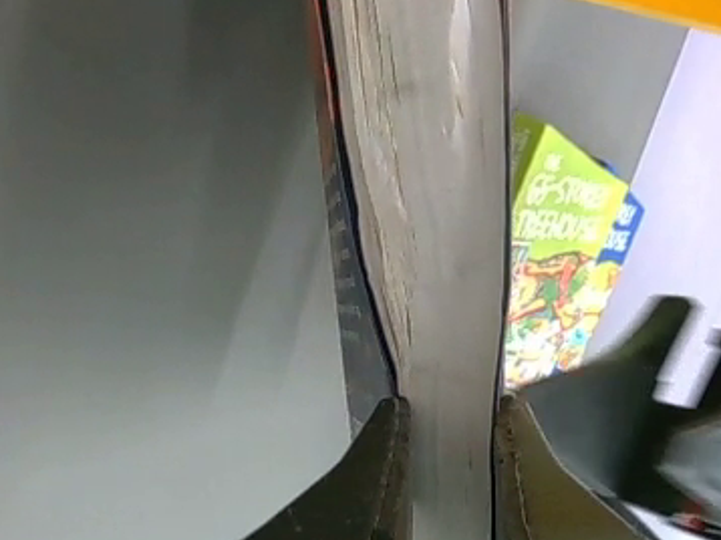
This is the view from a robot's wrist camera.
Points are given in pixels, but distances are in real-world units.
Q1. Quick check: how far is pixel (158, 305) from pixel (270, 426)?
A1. I'd say 10.1 cm.

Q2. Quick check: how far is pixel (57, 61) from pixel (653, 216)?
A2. I'd say 68.1 cm.

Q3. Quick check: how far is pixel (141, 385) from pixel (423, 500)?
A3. I'd say 15.5 cm.

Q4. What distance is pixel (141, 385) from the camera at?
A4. Somewhere near 26.0 cm.

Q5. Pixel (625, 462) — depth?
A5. It's 32.4 cm away.

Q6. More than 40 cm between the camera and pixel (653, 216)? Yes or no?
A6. yes

